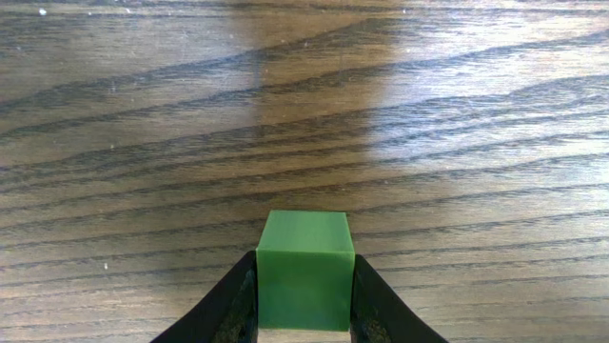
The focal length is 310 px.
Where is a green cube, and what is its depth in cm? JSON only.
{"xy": [305, 253], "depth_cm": 8.2}
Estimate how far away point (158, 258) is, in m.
0.11
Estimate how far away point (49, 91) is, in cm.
9.8
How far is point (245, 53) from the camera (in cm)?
9.3
